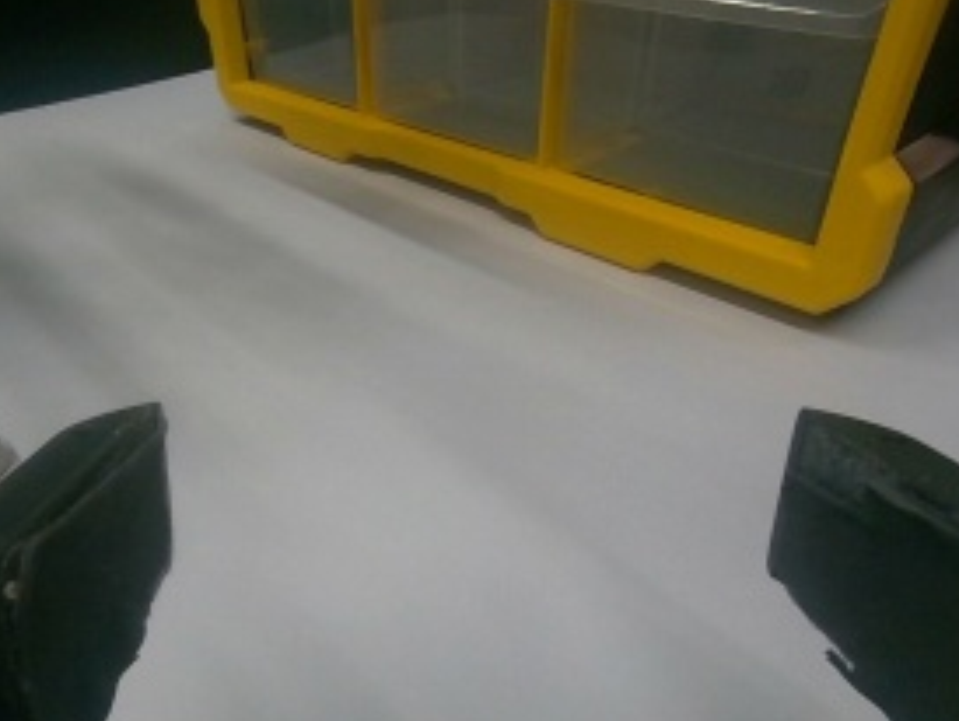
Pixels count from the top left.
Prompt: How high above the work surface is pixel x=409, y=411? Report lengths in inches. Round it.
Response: 0in.

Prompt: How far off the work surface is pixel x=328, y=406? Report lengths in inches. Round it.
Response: 0in.

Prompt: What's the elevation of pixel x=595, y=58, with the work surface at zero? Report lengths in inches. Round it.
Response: 3in.

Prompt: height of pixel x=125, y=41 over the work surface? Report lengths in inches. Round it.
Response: 1in.

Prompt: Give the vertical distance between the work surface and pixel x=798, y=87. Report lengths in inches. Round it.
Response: 3in.

